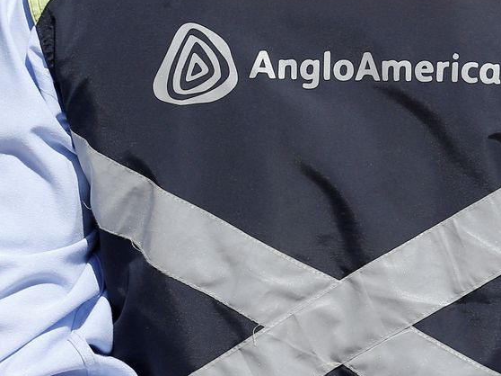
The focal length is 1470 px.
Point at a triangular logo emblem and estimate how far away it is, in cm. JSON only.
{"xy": [195, 67], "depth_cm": 99.8}
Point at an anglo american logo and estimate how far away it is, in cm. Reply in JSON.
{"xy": [217, 68], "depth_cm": 99.8}
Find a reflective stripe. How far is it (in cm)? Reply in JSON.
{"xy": [276, 264], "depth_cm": 100.5}
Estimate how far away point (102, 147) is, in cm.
101.4
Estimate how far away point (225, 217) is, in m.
1.006
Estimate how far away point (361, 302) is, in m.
1.007
